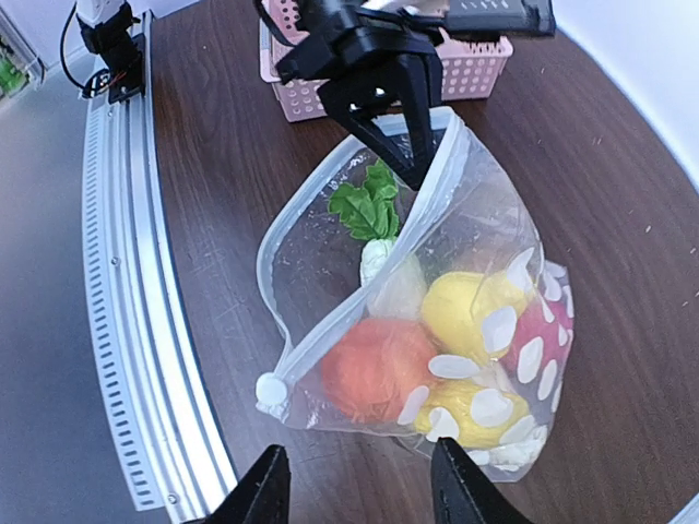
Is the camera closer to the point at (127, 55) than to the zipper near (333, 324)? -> nope
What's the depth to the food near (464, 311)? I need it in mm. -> 190
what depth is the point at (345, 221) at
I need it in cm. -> 26.2
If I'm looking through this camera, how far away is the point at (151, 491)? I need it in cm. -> 28.9
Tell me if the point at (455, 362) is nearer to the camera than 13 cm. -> nope
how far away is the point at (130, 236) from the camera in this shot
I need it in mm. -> 394
